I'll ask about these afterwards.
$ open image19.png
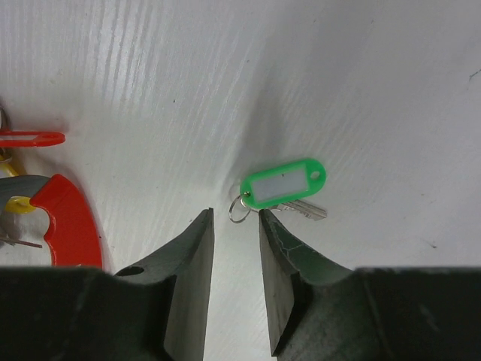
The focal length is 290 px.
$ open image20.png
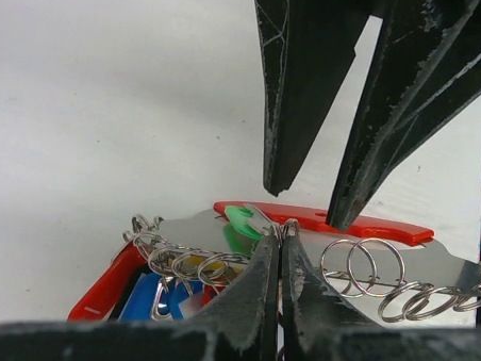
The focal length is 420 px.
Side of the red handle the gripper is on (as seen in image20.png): right
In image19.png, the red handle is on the left.
